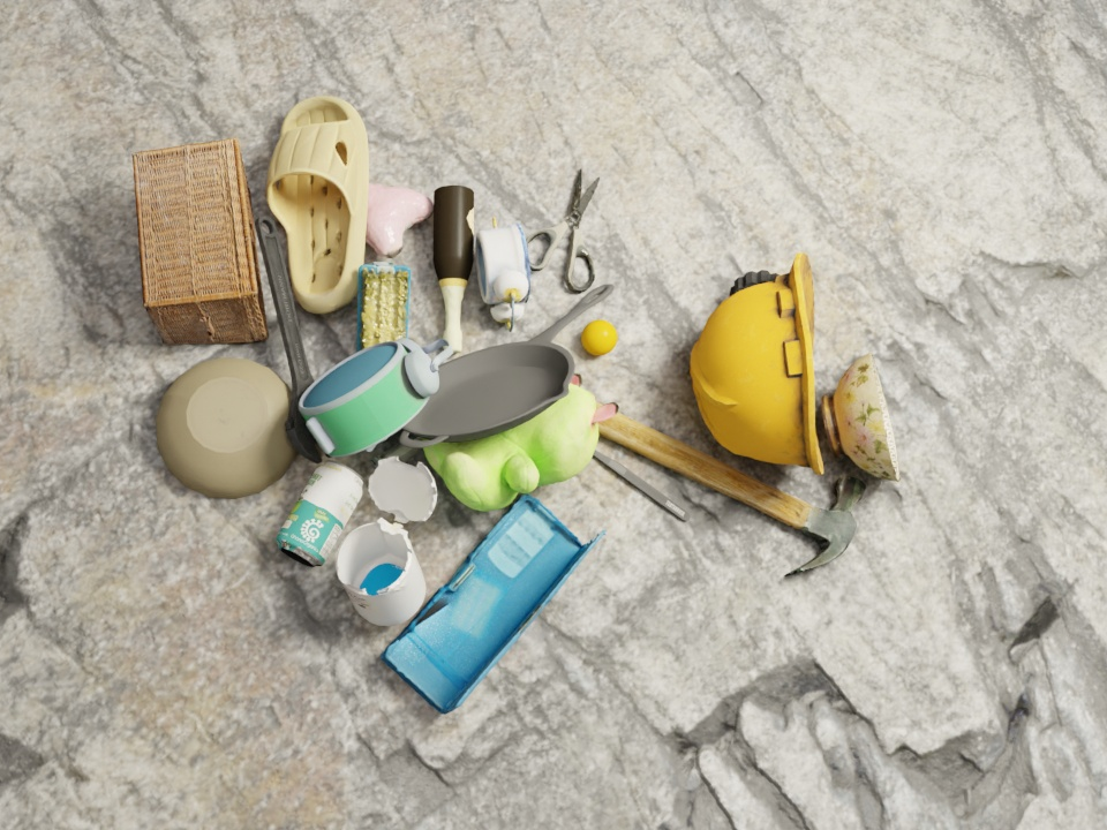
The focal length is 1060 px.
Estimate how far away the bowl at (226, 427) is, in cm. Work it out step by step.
Opposite edges: (225, 356), (225, 498)
Actual span ≈ 14.7 cm
Span in the image = 498 − 356 = 142 px
Depth = focal length × actual span / span in the image = 1060 × 14.7 / 142 = 109.7 cm
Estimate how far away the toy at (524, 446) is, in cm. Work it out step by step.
Opposite edges: (435, 473), (598, 403)
Actual span ≈ 18.4 cm
Span in the image = √((598 − 435)² + (473 − 403)²) = 177 px
Depth = focal length × actual span / span in the image = 1060 × 18.4 / 177 = 110.2 cm
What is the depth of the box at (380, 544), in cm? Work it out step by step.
Opposite edges: (396, 457), (376, 625)
Actual span ≈ 16.5 cm
Span in the image = √((396 − 376)² + (625 − 457)²) = 169 px
Depth = focal length × actual span / span in the image = 1060 × 16.5 / 169 = 103.5 cm
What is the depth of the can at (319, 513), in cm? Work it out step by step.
Opposite edges: (347, 466), (295, 559)
Actual span ≈ 10.9 cm
Span in the image = √((347 − 295)² + (559 − 466)²) = 107 px
Depth = focal length × actual span / span in the image = 1060 × 10.9 / 107 = 108.0 cm
